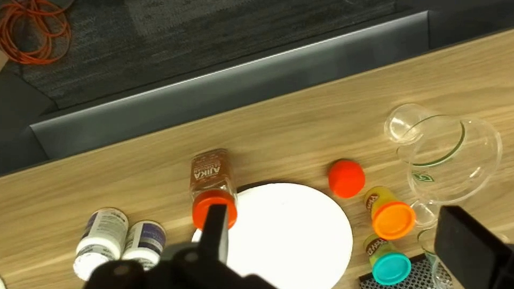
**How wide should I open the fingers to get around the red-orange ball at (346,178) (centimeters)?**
approximately 4.3 cm

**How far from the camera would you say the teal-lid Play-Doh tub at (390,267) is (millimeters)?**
approximately 512 mm

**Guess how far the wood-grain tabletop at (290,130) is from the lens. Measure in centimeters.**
approximately 46.3 cm

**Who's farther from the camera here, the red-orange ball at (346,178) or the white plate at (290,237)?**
the white plate

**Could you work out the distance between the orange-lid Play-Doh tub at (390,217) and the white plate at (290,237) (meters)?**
approximately 0.134 m

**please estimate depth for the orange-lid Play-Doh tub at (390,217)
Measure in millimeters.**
approximately 474 mm

